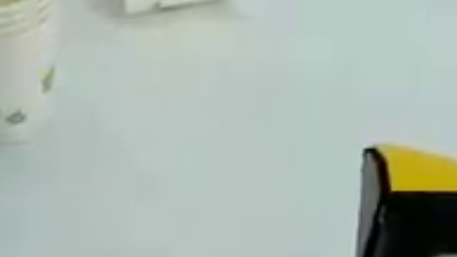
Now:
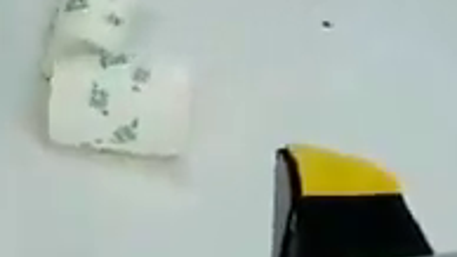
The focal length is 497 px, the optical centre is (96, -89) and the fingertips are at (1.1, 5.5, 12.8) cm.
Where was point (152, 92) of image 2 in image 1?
out of view
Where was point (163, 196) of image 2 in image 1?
[227, 34]
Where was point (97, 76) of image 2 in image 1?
out of view
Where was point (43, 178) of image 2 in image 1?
[125, 44]
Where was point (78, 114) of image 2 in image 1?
out of view
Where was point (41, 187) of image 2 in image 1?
[127, 51]
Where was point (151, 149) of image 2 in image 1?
out of view
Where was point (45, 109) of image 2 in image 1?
out of view
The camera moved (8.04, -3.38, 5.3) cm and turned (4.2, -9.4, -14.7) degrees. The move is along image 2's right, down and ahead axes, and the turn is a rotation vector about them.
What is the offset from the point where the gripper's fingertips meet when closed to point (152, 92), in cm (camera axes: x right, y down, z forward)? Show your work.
Match in image 1: out of view, so can't triangulate
Estimated depth ≈ 26.7 cm
Right of the camera ≈ 3.2 cm
Down from the camera ≈ 10.2 cm
Offset = (right, down, depth) - fingertips = (3.2, 10.2, 26.7) - (1.1, 5.5, 12.8) = (2.1, 4.7, 13.9) cm
If I closed now, would that point be between the fingertips? no
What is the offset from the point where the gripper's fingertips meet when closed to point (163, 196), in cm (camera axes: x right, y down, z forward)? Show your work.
Match in image 1: (227, 34)
Lens distortion: large, but it mostly cancels out here
Without the rotation = (227, 34) rotated by (-4.2, 9.4, 14.7) degrees = (278, 124)
Shift in x = 278 - 163 = 115 px
Pixels from centre = 278 - 96 = 182 px
Depth = (focal length · move right - pixels from centre · move ahead) / shift = (497 · 8.04 - 182 · 5.3) / 115 = (3995.88 - 964.6) / 115 = 3031.28 / 115 = 26.4 cm
Right of the camera ≈ 4.1 cm
Down from the camera ≈ 17.3 cm
Offset = (right, down, depth) - fingertips = (4.1, 17.3, 26.4) - (1.1, 5.5, 12.8) = (3.0, 11.8, 13.6) cm
If I closed now, would that point be between the fingertips? no
